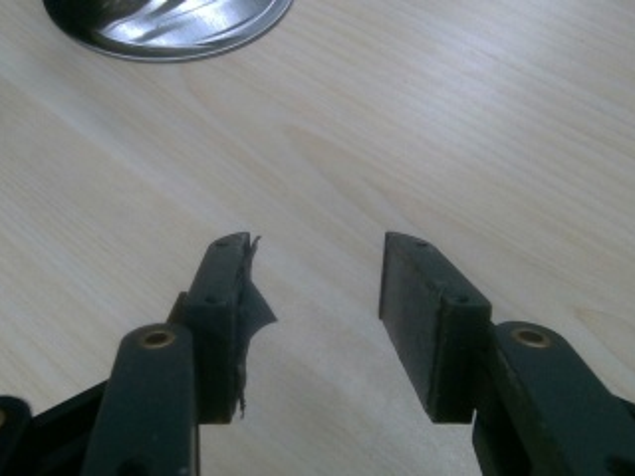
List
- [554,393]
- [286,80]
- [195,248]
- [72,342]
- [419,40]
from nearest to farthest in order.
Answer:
[554,393]
[72,342]
[195,248]
[286,80]
[419,40]

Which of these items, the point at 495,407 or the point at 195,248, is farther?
the point at 195,248

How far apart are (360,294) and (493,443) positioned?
10.8cm

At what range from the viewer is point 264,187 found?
0.626ft

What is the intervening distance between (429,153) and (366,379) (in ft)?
0.36

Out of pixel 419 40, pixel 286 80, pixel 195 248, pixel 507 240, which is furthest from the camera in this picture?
pixel 419 40

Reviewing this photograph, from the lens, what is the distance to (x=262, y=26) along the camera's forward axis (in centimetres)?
23.2

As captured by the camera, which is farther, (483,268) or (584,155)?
(584,155)

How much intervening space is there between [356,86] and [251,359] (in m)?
0.15

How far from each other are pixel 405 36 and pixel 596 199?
0.13 metres

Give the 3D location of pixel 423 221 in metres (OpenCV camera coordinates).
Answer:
(0.046, -0.007, 0.193)

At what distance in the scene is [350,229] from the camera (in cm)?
18.7

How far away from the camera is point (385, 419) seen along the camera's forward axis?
15.6 cm

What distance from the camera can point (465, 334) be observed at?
0.239ft

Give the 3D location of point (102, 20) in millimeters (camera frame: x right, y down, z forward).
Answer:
(-115, -117, 220)

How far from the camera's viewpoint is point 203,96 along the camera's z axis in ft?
0.69

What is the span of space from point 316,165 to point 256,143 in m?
0.03

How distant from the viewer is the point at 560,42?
256 mm

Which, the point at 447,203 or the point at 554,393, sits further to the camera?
the point at 447,203

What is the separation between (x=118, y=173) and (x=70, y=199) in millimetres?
23

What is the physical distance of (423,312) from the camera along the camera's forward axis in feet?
0.26

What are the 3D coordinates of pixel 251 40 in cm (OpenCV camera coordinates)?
(-3.6, -10.6, 22.9)

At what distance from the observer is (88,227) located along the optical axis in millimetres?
172
